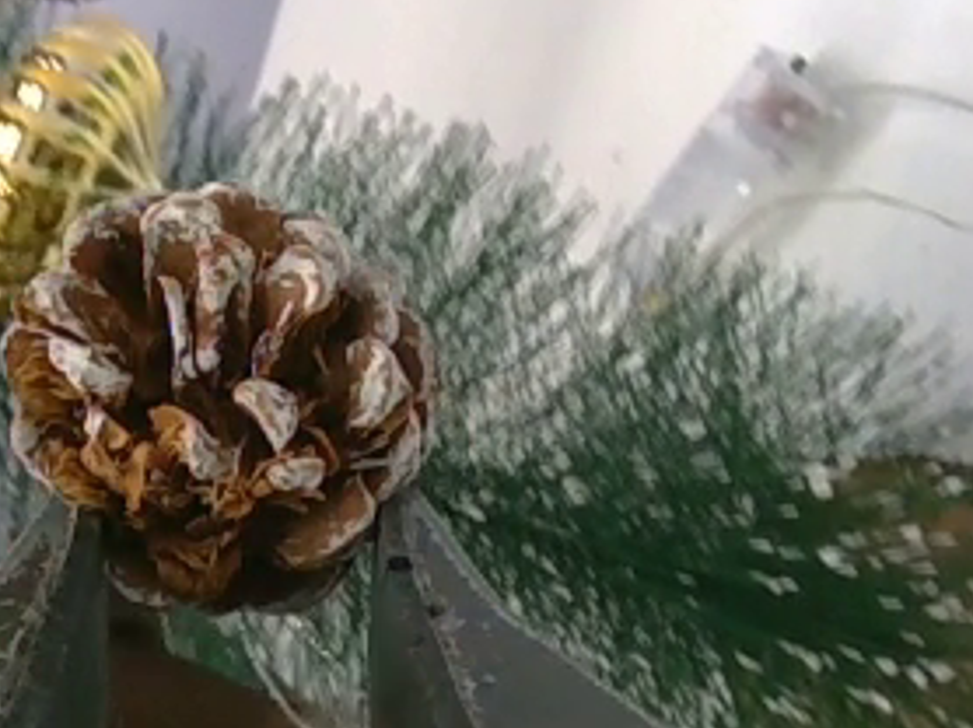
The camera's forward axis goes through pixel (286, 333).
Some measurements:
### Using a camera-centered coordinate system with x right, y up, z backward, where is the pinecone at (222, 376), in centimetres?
(-0.6, -0.4, -13.0)

